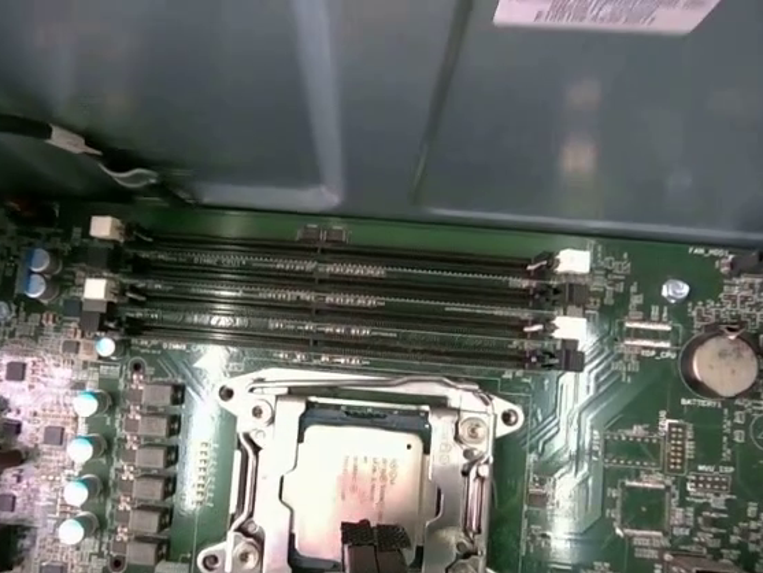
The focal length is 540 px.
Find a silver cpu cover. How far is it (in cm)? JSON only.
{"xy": [339, 446], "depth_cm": 17.3}
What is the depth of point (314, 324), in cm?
18.2
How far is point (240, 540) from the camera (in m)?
0.17
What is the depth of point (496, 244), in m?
0.18
